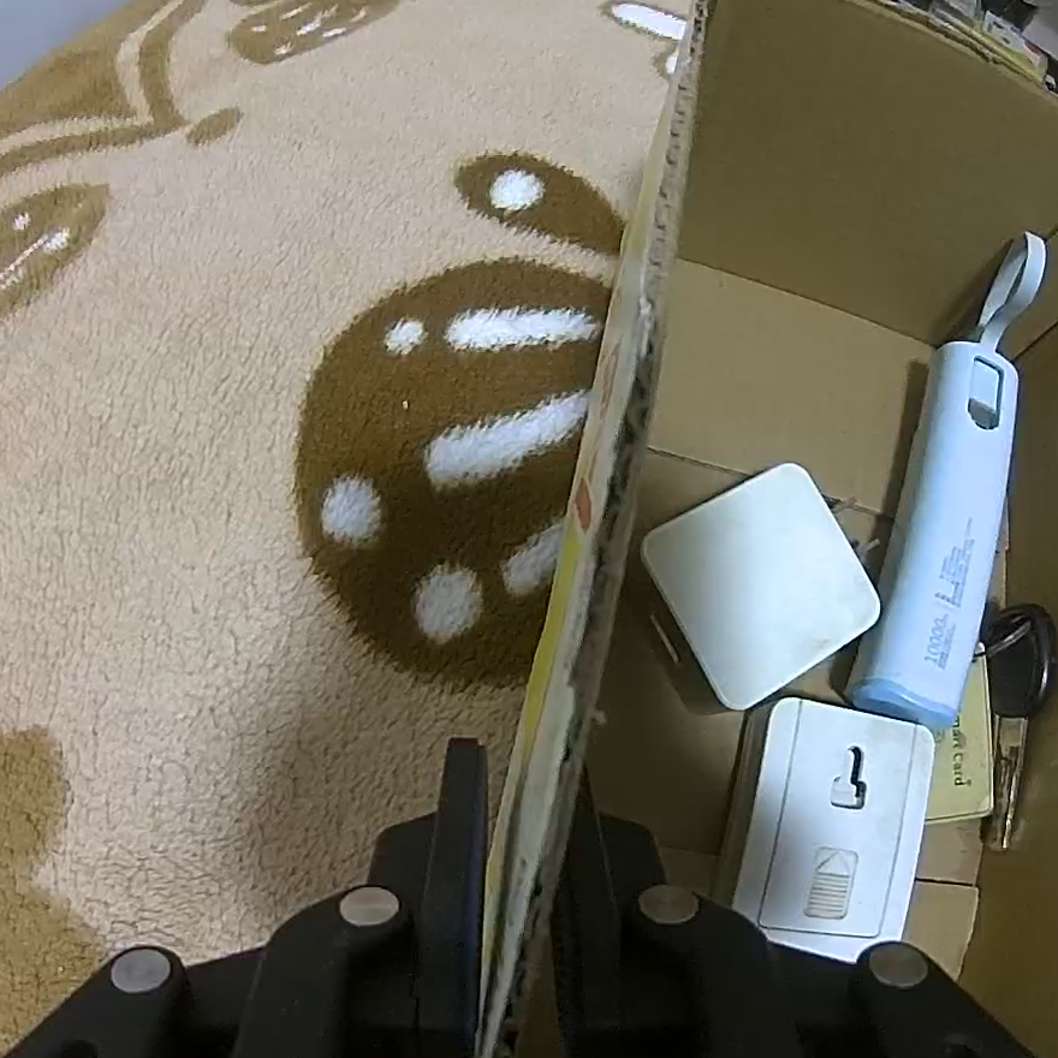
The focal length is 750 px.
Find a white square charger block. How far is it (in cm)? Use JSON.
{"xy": [766, 586], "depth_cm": 15.8}
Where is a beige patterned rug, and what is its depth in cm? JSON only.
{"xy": [91, 559], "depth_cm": 17.2}
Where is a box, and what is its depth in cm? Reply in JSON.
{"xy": [794, 173], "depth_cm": 16.2}
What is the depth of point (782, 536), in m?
0.16
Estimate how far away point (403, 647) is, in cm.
17.0
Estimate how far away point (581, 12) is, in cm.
26.0
